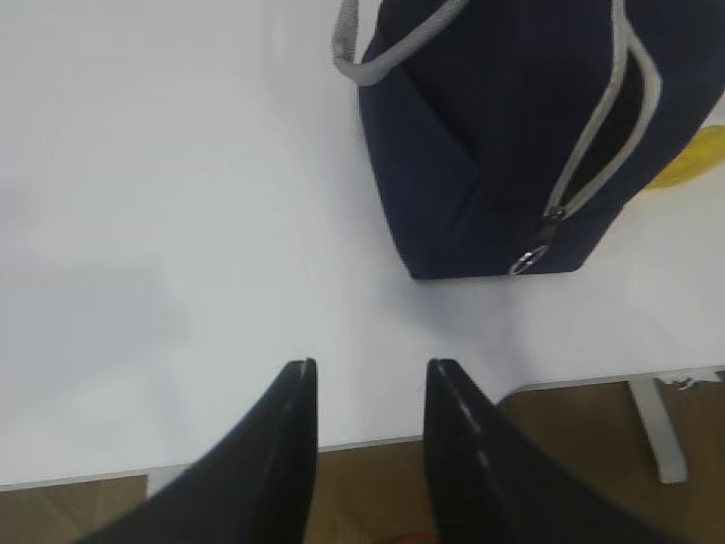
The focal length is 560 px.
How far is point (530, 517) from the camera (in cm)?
6.5
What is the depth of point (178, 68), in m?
0.49
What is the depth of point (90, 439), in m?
0.33
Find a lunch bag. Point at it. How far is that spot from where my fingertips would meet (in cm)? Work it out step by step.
Where the fingertips would meet: at (372, 400), depth ≈ 12.0 cm
Lunch bag: at (520, 125), depth ≈ 29.9 cm
Ahead = object depth − fingertip depth = 29.9 − 12.0 = 17.9 cm
Right of the fingertips ≈ 8.2 cm
Down from the fingertips ≈ -10.0 cm
Straight-line distance = √(ahead² + right² + down²) = √(17.9² + 8.2² + (-10.0)²) = 22.1 cm
